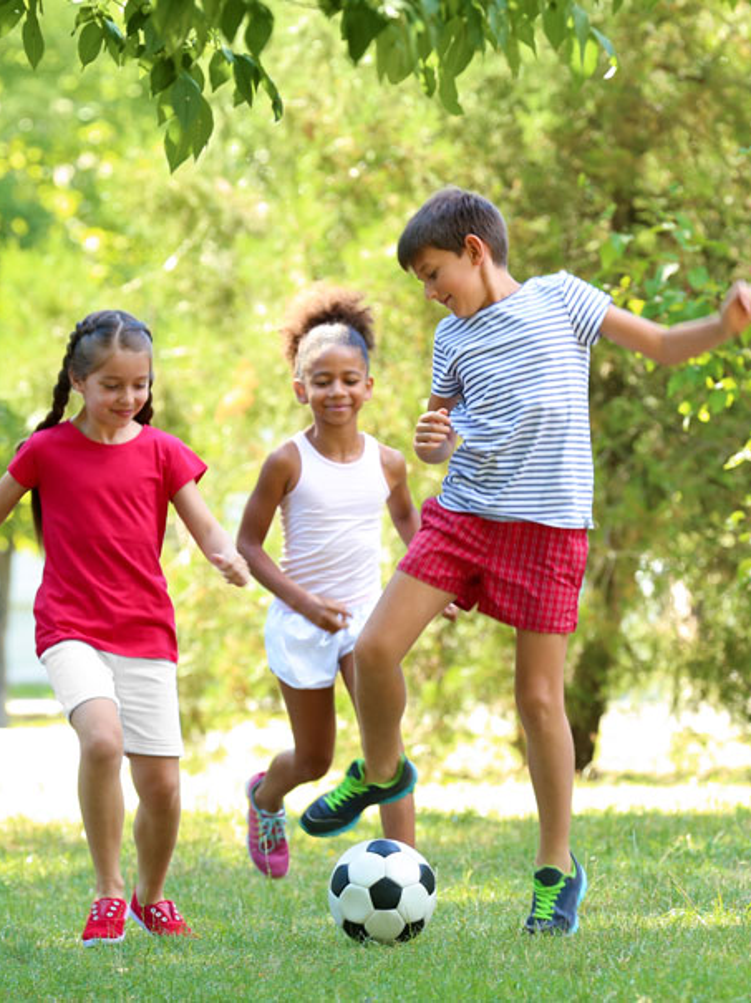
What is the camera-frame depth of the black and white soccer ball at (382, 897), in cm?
974.2
